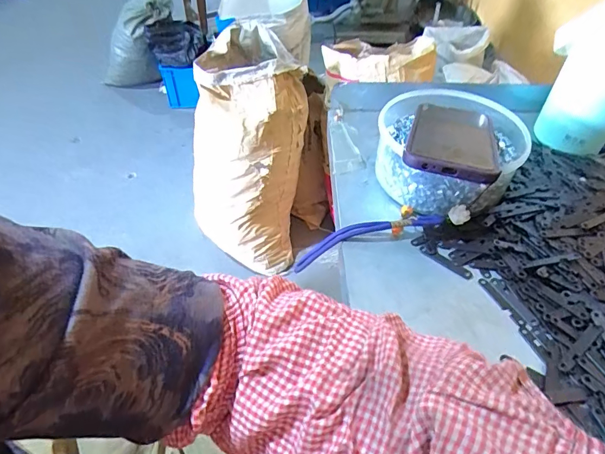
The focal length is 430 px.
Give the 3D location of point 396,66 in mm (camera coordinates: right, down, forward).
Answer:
(265, -452, 1200)

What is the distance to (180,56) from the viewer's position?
7.423 feet

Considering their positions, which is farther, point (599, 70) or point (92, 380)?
point (599, 70)

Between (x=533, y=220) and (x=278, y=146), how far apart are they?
0.909 meters

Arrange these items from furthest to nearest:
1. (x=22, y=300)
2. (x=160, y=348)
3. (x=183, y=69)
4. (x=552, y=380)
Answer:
1. (x=183, y=69)
2. (x=552, y=380)
3. (x=160, y=348)
4. (x=22, y=300)

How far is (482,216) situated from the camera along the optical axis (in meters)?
0.426

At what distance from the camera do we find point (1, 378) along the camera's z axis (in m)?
0.187

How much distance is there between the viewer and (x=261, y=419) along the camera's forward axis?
0.247 m

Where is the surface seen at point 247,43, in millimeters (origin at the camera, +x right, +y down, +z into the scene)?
(-201, -670, 1558)

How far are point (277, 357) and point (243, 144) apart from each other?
3.312 feet

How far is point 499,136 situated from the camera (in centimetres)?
46.2

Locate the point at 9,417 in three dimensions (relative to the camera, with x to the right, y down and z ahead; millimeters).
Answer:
(-134, 87, 195)

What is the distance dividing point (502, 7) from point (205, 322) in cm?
284.5

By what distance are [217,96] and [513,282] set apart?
3.343 ft

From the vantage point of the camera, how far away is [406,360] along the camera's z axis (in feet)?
0.823

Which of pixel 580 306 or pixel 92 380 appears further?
pixel 580 306

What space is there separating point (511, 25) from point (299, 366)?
2791mm

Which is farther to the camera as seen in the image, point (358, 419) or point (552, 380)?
point (552, 380)

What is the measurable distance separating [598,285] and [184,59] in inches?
89.45

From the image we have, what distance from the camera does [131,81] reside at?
2326 millimetres

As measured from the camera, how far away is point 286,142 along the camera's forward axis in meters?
1.267

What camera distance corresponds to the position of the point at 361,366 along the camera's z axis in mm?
246

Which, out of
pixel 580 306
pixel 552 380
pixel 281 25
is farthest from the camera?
pixel 281 25
